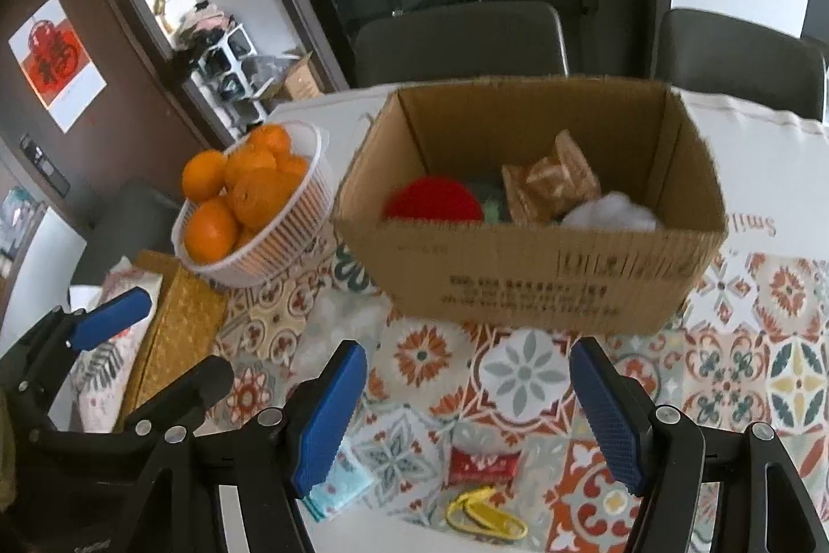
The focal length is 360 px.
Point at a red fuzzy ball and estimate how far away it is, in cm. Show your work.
Position in the image: (433, 198)
Edges: (391, 196), (477, 200)
Size in pixels = sqrt((477 - 391)^2 + (200 - 196)^2) = 86 px
Real size ≈ 6.7 cm
Distance = focal length * real size / size in pixels = 360 * 6.7 / 86 = 28.0 cm
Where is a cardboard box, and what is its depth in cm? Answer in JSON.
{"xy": [520, 276], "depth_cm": 21.5}
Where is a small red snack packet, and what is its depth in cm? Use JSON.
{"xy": [485, 467], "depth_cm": 23.0}
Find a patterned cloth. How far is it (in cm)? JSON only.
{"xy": [485, 388], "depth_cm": 28.2}
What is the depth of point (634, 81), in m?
0.23
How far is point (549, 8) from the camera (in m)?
0.44
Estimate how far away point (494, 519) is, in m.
0.21
